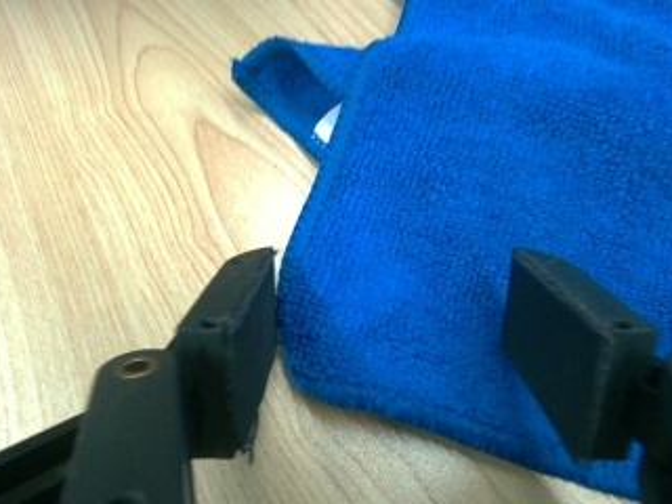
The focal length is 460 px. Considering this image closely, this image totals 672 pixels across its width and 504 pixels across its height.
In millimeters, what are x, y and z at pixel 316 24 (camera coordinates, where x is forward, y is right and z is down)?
(171, -7, -85)

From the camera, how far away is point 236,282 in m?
0.082

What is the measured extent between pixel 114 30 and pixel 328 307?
0.474 ft

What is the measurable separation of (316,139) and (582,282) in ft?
0.286

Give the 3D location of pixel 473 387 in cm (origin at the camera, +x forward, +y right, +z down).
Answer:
(8.9, 2.7, 2.7)

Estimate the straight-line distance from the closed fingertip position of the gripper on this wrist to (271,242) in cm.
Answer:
3.5

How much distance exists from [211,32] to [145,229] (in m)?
0.085

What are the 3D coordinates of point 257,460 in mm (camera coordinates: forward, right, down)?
(101, -17, 46)

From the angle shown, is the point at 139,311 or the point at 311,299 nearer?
the point at 311,299

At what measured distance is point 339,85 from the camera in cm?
13.2

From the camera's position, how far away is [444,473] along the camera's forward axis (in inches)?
3.87

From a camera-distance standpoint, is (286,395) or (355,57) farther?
(355,57)

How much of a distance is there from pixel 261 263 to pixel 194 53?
0.110m

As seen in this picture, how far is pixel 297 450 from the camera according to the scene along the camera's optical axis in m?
0.101

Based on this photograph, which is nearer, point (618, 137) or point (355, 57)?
point (618, 137)

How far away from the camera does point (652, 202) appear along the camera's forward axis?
0.339 feet

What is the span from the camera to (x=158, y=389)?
2.33 inches

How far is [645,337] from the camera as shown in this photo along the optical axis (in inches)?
2.44

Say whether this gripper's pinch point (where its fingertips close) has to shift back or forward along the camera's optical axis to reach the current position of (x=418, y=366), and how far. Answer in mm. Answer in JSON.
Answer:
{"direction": "back", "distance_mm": 21}

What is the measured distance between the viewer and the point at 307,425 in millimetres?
104

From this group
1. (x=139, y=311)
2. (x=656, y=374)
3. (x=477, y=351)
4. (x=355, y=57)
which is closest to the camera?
(x=656, y=374)

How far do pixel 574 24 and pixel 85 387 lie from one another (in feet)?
0.576

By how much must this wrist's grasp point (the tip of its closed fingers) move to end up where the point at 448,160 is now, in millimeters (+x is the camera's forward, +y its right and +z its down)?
(1, 15, -29)

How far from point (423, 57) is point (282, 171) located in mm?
52

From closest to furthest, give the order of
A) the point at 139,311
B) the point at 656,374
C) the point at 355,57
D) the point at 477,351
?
the point at 656,374 < the point at 477,351 < the point at 139,311 < the point at 355,57

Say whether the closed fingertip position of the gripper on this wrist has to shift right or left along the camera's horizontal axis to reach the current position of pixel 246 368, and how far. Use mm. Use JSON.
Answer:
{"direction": "left", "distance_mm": 27}

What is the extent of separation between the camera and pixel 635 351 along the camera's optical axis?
62mm
